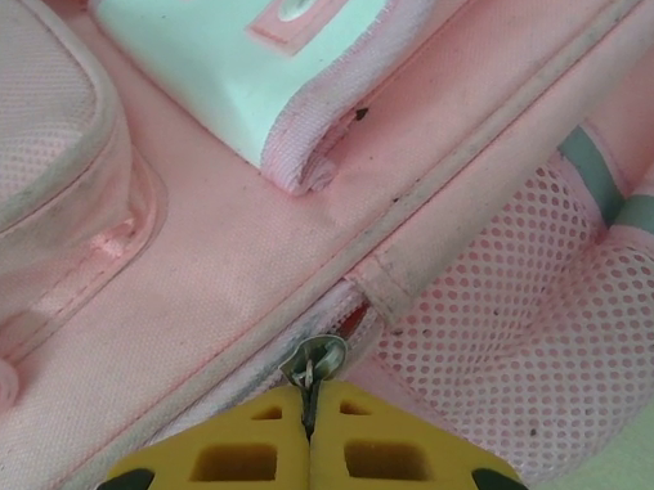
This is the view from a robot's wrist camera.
depth of the spot at pixel <446, 485> = 61 mm
sensor-to-spot at pixel <186, 471> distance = 64 mm
depth reading for the spot at pixel <135, 472> = 63 mm
nearest to cam (the spot at pixel <156, 435>|the spot at pixel <276, 443>) = The spot at pixel <276, 443>
the spot at pixel <237, 430> distance from lens = 74 mm
viewer distance to the spot at pixel <200, 463> = 68 mm
